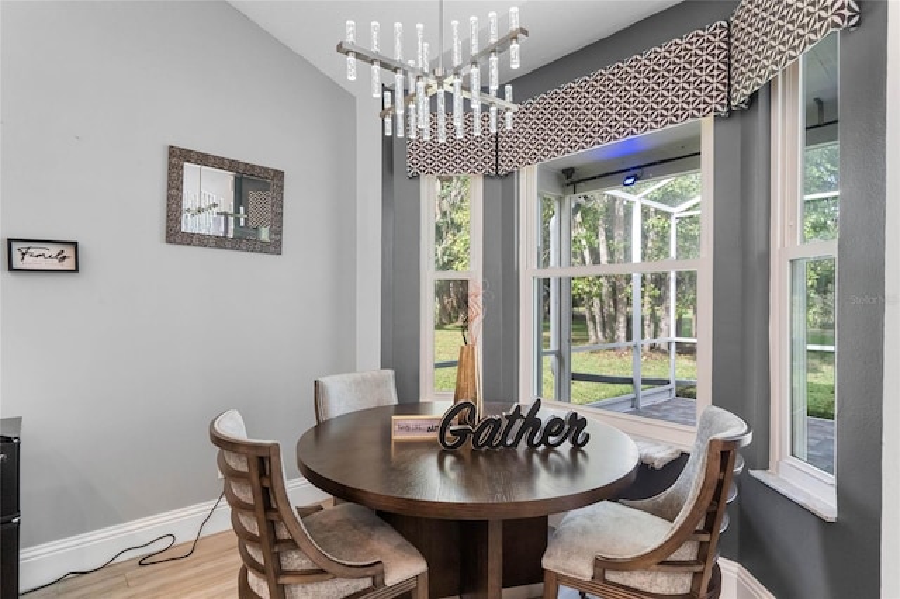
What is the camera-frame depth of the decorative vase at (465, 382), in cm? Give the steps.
Edges: (473, 344), (476, 412)
Real size across the line of sight ≈ 27.3 cm
Size in the image = √((476 − 473)² + (412 − 344)²) = 68 px
Focal length ≈ 470 px
Distance = focal length × real size / size in the image = 470 × 27.3 / 68 = 188.7 cm
